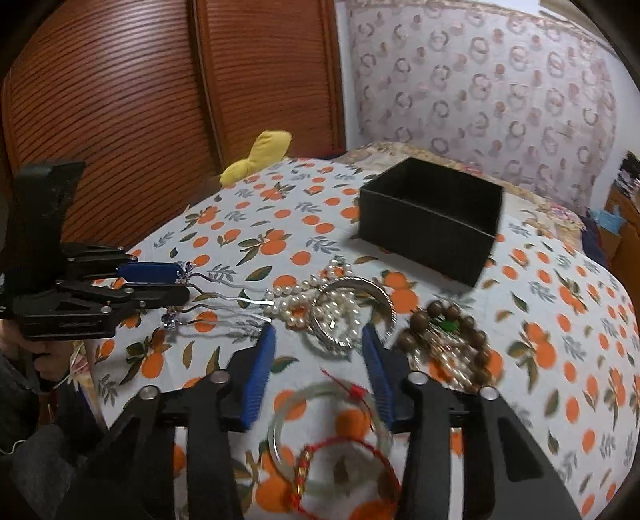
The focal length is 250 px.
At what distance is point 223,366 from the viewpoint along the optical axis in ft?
0.53

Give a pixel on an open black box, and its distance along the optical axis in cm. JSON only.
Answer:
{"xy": [432, 218], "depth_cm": 18.0}

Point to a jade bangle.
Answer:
(328,424)

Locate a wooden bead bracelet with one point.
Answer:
(444, 340)

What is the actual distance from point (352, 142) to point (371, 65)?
0.82 meters

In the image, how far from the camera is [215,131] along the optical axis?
70.8 cm

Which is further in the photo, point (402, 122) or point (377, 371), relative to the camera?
point (402, 122)

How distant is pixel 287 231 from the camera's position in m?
0.27

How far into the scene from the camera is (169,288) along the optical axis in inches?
6.25

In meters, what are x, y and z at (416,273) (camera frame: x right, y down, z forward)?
(0.089, 0.003, 0.211)

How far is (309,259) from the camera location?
0.24 meters

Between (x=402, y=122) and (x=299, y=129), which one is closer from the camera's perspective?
(x=299, y=129)

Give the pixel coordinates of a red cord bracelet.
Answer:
[344, 472]

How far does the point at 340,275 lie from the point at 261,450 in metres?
0.15

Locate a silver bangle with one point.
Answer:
(350, 312)

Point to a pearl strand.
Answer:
[296, 298]

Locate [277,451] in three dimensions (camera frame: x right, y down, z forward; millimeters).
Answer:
(-24, 107, 115)

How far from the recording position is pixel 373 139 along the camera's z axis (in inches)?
80.70

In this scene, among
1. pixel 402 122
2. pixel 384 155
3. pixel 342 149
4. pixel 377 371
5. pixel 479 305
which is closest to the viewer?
pixel 377 371

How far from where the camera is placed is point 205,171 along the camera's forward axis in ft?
2.59

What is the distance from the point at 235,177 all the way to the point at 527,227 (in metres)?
0.61

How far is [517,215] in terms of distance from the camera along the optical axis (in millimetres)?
777

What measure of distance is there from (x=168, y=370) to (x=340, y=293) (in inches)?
5.95
